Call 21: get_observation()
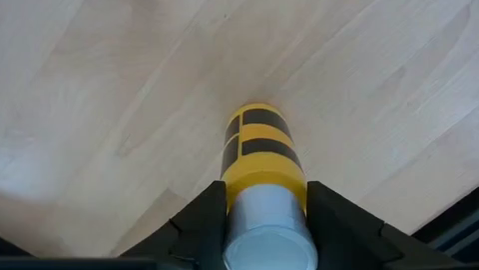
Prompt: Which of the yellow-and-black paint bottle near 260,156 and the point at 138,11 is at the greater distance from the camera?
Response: point at 138,11

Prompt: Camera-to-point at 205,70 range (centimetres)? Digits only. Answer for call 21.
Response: 16.9

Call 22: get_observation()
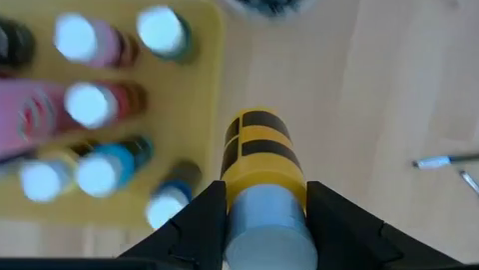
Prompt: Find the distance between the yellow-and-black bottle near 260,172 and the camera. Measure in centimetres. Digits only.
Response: 10.6

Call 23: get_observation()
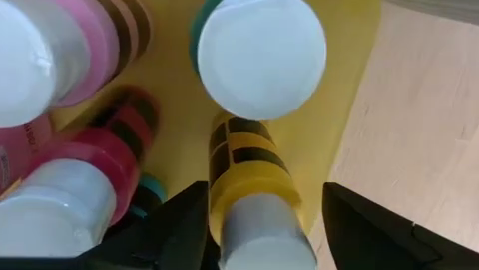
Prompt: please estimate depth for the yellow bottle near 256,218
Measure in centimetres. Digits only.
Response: 8.9

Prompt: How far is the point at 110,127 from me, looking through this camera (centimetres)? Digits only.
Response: 11.5

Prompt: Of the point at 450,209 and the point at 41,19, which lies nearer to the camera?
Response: point at 41,19

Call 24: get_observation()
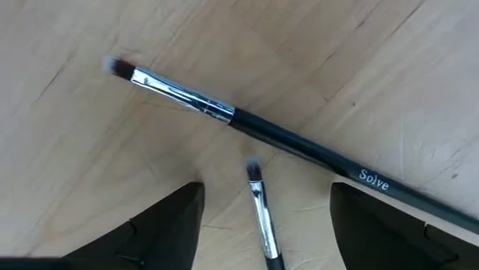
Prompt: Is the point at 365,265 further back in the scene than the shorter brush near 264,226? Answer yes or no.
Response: no

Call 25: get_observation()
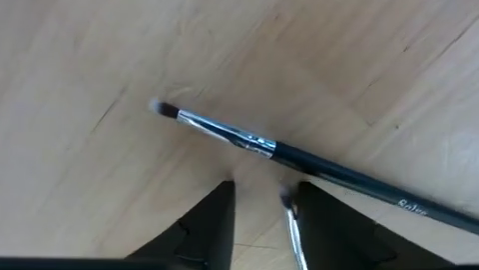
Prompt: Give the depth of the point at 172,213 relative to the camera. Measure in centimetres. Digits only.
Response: 9.1

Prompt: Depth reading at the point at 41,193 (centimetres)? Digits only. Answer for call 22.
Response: 21.9

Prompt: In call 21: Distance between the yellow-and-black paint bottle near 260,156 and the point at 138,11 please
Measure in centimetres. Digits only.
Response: 9.8

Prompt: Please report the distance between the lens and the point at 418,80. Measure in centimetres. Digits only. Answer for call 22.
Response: 31.8

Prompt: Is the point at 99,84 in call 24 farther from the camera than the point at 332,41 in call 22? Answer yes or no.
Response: no

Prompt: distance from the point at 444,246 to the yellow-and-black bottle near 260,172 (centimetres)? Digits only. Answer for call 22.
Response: 33.6

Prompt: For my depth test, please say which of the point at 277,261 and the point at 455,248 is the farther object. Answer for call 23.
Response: point at 277,261

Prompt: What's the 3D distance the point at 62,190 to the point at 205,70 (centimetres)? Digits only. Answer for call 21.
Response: 11.9

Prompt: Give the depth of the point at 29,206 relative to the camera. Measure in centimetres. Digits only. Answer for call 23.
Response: 7.4

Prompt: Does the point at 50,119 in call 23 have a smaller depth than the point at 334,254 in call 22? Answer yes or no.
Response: no

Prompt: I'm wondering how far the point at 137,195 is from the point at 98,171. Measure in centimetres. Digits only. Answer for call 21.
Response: 2.7

